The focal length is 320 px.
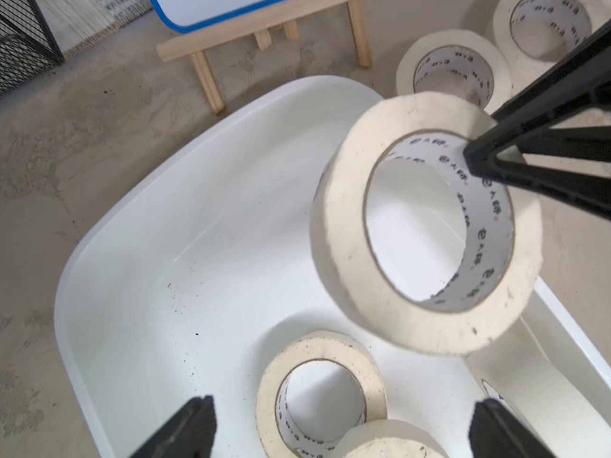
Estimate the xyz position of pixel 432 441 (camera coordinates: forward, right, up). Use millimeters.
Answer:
(237, 101, -157)

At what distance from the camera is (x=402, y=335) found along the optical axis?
131 millimetres

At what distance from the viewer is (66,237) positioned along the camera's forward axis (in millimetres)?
389

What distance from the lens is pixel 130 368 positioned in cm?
30.2

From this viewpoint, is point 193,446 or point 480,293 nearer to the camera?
point 193,446

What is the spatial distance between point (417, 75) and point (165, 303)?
0.348 metres

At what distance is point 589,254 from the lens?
281 millimetres

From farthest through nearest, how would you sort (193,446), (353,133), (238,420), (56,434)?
(56,434), (238,420), (353,133), (193,446)

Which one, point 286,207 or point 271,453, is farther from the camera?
point 286,207

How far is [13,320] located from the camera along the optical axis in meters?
0.384

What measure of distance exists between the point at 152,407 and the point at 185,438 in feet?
0.862

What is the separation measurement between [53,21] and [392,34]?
0.400 meters

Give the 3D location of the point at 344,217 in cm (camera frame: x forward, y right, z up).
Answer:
(13.4, 1.7, 0.5)

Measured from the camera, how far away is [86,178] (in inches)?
15.62

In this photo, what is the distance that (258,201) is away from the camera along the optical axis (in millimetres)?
352

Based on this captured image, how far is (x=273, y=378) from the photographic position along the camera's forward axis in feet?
0.932

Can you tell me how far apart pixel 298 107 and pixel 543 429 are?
11.35 inches

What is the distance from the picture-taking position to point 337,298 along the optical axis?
146 mm

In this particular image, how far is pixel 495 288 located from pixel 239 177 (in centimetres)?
26.3

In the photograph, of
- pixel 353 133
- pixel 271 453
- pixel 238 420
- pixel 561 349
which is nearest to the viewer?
pixel 353 133

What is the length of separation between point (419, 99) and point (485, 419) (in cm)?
12.3

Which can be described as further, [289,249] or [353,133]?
[289,249]

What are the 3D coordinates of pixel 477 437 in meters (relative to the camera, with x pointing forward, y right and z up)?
(0.086, 0.050, -0.057)
